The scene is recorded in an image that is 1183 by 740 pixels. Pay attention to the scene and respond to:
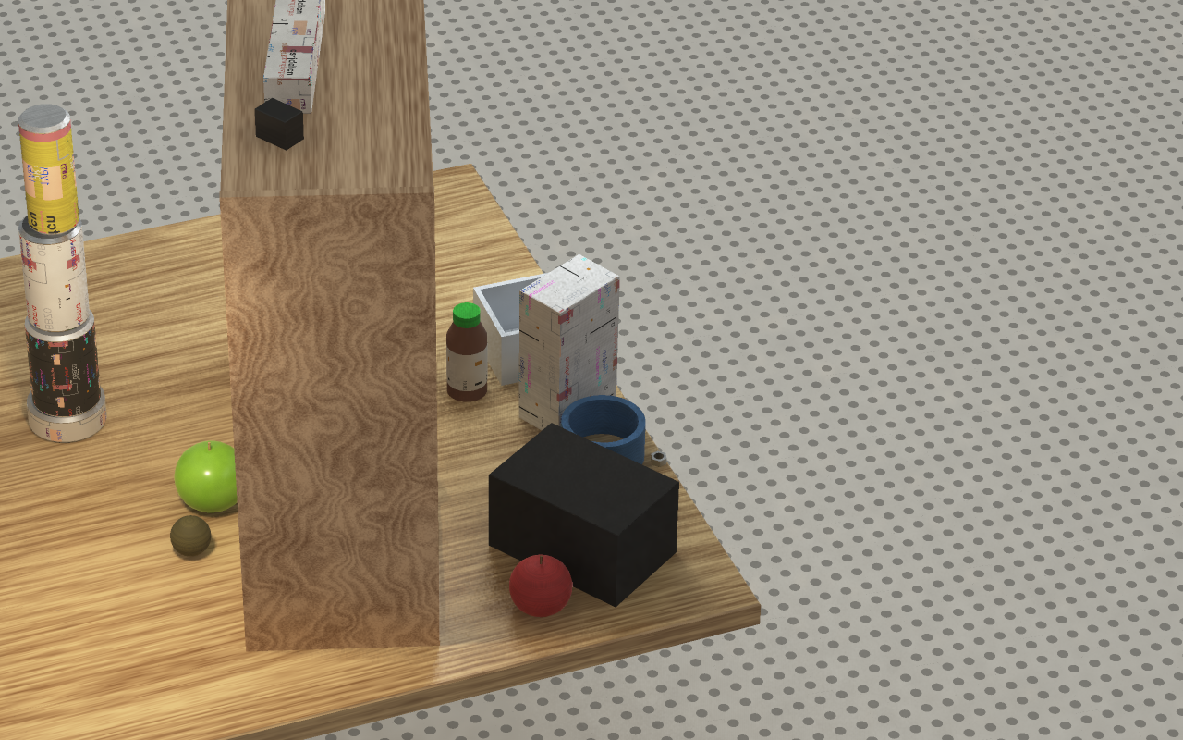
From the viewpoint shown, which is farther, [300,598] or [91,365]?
[91,365]

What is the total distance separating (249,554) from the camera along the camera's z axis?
332.2 centimetres

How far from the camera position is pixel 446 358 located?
12.205ft

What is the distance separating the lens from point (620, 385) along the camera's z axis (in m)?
5.049

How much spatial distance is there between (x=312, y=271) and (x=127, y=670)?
1.677 ft

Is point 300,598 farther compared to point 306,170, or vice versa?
point 300,598

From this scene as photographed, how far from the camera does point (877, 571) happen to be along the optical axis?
15.474 feet

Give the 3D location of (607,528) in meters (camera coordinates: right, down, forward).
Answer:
(0.016, 0.161, 3.413)

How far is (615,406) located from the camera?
3668mm

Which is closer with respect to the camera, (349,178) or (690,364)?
(349,178)

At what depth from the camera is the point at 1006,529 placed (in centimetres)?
479.5

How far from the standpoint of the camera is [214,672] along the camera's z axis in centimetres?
337.4

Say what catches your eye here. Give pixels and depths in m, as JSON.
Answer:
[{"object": "can", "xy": [64, 369], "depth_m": 3.598}]

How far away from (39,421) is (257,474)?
1.569ft

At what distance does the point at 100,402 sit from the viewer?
3667mm

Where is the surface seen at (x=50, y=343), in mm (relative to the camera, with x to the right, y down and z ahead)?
(-577, -28, 3577)

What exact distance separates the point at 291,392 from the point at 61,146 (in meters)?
0.435

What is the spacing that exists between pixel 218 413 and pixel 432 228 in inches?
27.06
